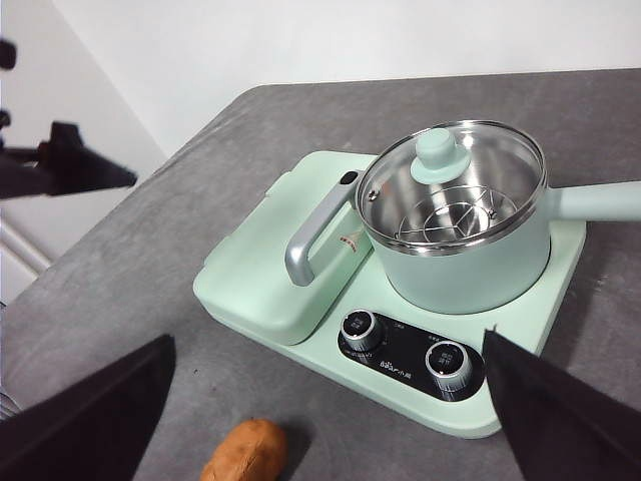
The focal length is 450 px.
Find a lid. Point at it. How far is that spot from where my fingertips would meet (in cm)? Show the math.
Where the fingertips would meet: at (332, 347), depth ≈ 12.3 cm
Lid: at (455, 185), depth ≈ 37.2 cm
Forward = object depth − fingertip depth = 37.2 − 12.3 = 24.9 cm
Right of the fingertips ≈ 10.3 cm
Down from the fingertips ≈ -7.3 cm
Total distance = √(forward² + right² + down²) = √(24.9² + 10.3² + (-7.3)²) = 27.9 cm
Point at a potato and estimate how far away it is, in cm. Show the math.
Position in the image: (252, 453)
Opposite edges: (215, 449), (286, 449)
Size in pixels = 286 − 215 = 71 px
Actual size ≈ 6.2 cm
Distance = focal length × actual size ÷ size in pixels = 450 × 6.2 ÷ 71 = 39.3 cm
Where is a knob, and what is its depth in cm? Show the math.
Position in the image: (448, 365)
Opposite edges: (430, 373), (468, 358)
Size in pixels = √((468 − 430)² + (373 − 358)²) = 41 px
Actual size ≈ 3.1 cm
Distance = focal length × actual size ÷ size in pixels = 450 × 3.1 ÷ 41 = 34.0 cm
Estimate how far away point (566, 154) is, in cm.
55.5
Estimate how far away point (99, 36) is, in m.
1.329
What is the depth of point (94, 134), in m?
1.469
